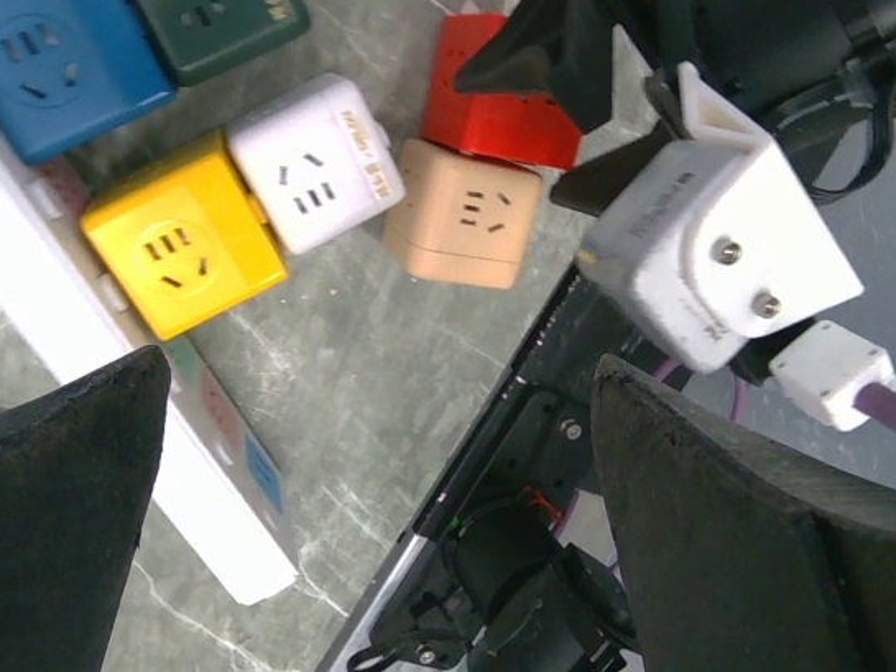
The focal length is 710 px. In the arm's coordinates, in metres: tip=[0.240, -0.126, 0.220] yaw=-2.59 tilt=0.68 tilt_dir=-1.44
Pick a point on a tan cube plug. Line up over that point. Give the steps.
Tan cube plug: pixel (456, 235)
Spot straight below the gripper: (277, 223)
Error right in the image ≈ 0.079 m
Error up in the image ≈ -0.010 m
Image right, in the arm's axes = (cos(yaw), sin(yaw)) = (cos(-2.59), sin(-2.59)) = (-0.852, -0.524)
Image up, in the arm's axes = (-sin(yaw), cos(yaw)) = (0.524, -0.852)
Move = error right × image right + error up × image up = 0.079 × (-0.852, -0.524) + (-0.010) × (0.524, -0.852) = (-0.073, -0.033) m
Goal = tip + move = (0.240, -0.126) + (-0.073, -0.033) = (0.167, -0.159) m
Length of the move = √((-0.073)² + (-0.033)²) = 0.080 m
Lined up to begin with (within 0.02 m)? 0.080 ≥ 0.02, so no
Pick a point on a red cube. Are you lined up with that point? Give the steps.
Red cube: pixel (515, 128)
Spot straight below the gripper: (277, 223)
Error right in the image ≈ 0.105 m
Error up in the image ≈ 0.037 m
Image right, in the arm's axes = (cos(yaw), sin(yaw)) = (cos(-2.59), sin(-2.59)) = (-0.852, -0.524)
Image up, in the arm's axes = (-sin(yaw), cos(yaw)) = (0.524, -0.852)
Move = error right × image right + error up × image up = 0.105 × (-0.852, -0.524) + 0.037 × (0.524, -0.852) = (-0.070, -0.087) m
Goal = tip + move = (0.240, -0.126) + (-0.070, -0.087) = (0.170, -0.213) m
Length of the move = √((-0.070)² + (-0.087)²) = 0.112 m
Lined up (within 0.02 m)? 0.112 ≥ 0.02, so no
